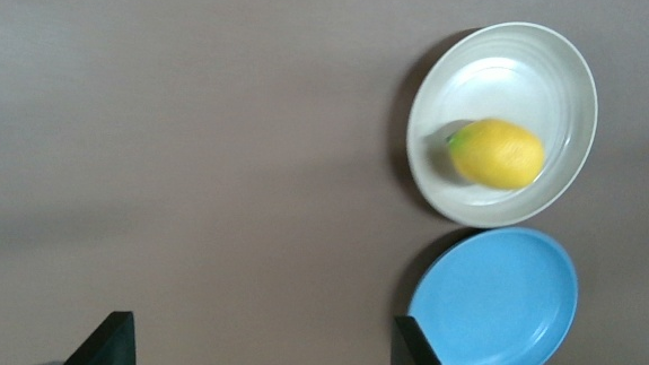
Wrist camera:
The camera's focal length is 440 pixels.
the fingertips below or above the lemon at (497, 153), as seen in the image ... below
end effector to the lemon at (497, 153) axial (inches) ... 9
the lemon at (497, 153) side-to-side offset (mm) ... 190 right
